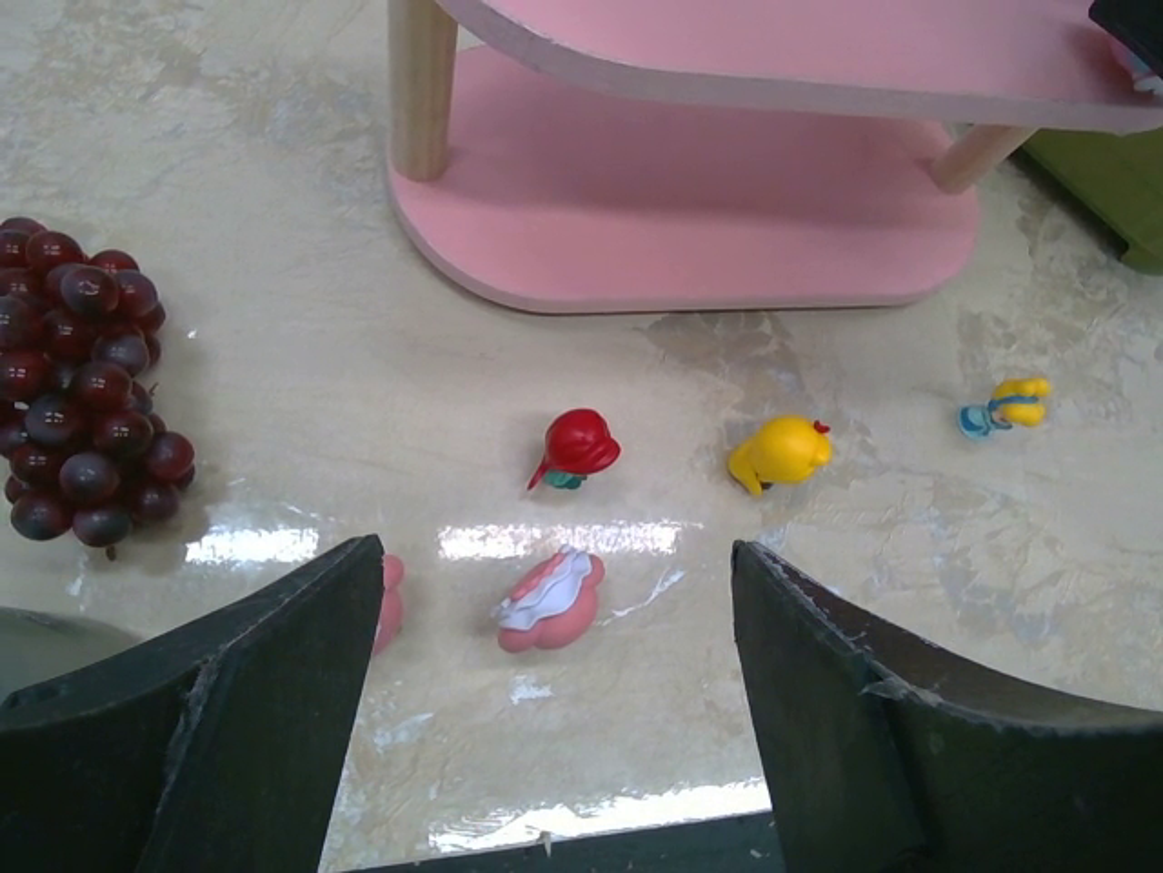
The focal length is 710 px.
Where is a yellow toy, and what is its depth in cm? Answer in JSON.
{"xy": [789, 446], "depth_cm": 36.8}
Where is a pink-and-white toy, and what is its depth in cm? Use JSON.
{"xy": [551, 608], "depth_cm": 30.6}
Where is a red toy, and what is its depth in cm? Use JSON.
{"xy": [578, 444], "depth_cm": 34.3}
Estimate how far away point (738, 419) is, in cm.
42.4
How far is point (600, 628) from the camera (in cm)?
36.7
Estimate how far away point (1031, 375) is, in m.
0.493
